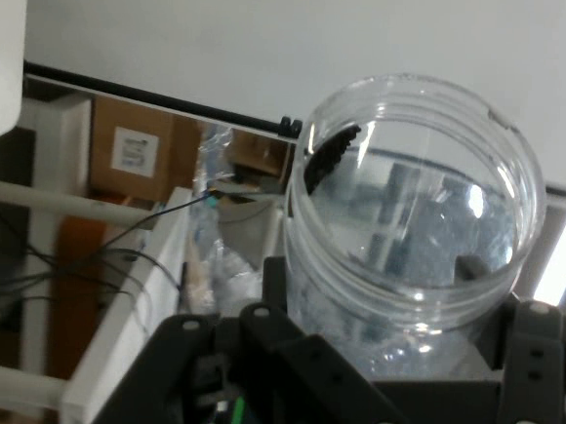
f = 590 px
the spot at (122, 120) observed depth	4.5 feet
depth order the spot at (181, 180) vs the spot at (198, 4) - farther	the spot at (181, 180)
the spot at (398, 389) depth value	0.4 feet
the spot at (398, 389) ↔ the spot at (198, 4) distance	3.5 feet
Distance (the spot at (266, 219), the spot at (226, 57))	5.3 feet
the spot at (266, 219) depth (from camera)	8.9 feet
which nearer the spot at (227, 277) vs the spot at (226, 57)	the spot at (226, 57)
